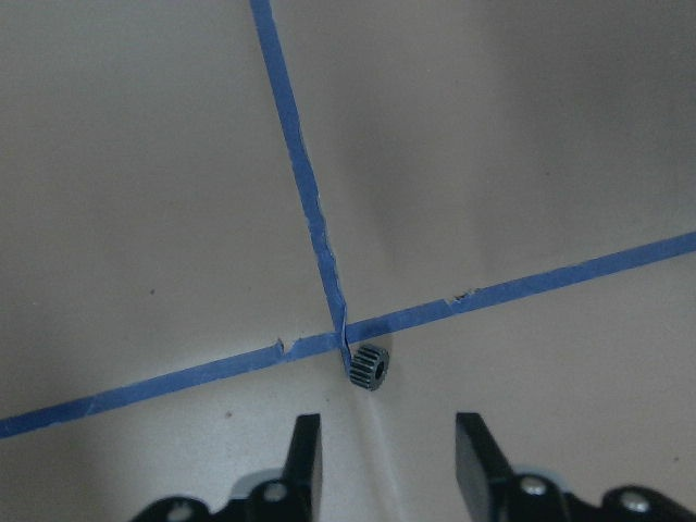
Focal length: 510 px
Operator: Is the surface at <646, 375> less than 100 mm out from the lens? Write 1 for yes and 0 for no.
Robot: 0
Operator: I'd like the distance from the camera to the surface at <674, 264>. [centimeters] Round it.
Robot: About 26 cm
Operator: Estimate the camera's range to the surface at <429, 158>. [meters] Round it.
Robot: About 0.26 m
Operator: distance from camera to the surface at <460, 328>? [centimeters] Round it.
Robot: About 27 cm
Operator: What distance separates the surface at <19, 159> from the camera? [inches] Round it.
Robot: About 10 in
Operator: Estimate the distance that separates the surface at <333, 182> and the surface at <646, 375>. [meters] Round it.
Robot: About 0.19 m
